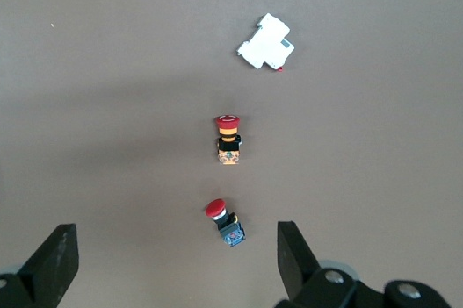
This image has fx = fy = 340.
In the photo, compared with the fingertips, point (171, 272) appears lower.
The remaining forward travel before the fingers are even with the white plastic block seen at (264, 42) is 36.9 cm.
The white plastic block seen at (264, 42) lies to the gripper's right.
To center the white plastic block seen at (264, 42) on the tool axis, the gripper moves 11.4 cm right and 11.3 cm up.
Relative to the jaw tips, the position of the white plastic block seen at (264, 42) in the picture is higher.
